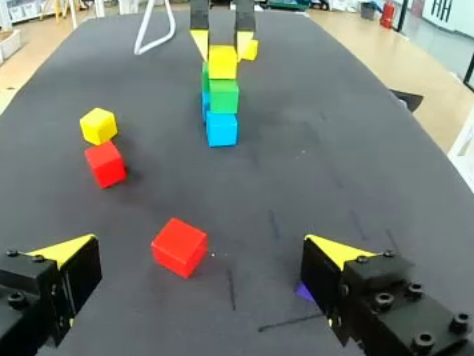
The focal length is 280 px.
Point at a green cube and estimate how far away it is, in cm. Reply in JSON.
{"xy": [224, 91], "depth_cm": 29.4}
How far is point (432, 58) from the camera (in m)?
2.799
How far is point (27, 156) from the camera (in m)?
0.298
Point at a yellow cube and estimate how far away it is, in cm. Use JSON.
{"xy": [100, 123], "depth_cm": 29.9}
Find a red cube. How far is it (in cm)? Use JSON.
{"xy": [105, 163], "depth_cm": 25.1}
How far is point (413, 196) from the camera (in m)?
0.252
